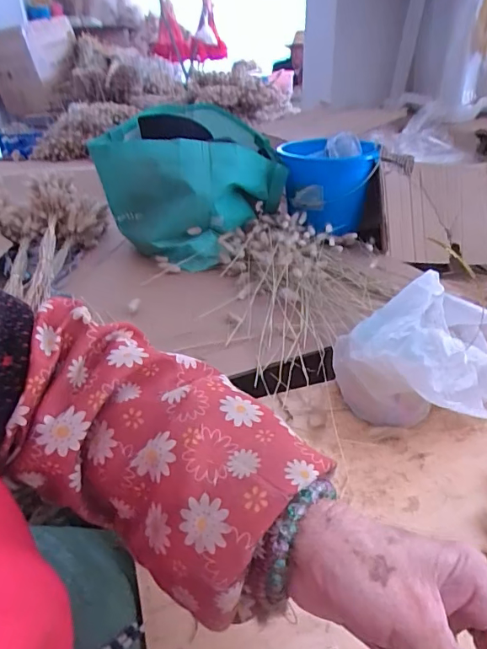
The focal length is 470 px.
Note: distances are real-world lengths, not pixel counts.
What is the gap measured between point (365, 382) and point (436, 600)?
0.33 meters

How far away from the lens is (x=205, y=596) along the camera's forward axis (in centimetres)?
23.3

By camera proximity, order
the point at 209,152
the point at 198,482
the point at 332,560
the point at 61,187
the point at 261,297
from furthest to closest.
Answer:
the point at 61,187, the point at 209,152, the point at 261,297, the point at 198,482, the point at 332,560

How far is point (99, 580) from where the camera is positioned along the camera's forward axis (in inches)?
15.96

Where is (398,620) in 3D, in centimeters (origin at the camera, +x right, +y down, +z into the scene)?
(6.4, 12.2, 19.5)

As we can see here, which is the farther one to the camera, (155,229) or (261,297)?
(155,229)

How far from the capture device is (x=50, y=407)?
279mm

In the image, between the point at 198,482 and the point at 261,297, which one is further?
the point at 261,297

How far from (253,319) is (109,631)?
455mm

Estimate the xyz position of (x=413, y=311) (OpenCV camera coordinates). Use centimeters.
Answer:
(18.2, -1.4, 50.6)

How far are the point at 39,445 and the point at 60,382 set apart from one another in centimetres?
3.8

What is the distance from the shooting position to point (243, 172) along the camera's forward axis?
3.063 feet

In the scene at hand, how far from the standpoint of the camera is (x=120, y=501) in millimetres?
275

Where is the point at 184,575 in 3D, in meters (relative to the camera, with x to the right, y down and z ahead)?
(-0.029, 0.126, 0.237)

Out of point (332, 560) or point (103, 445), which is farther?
point (103, 445)

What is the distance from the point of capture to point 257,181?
0.96m

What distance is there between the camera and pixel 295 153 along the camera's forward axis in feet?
3.28

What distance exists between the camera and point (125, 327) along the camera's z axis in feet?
1.10

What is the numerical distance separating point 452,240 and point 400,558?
1.07 meters

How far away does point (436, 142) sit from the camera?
1.23m

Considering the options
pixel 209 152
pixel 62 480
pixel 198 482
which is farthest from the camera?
pixel 209 152

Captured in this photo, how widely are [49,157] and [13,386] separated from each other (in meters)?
2.13
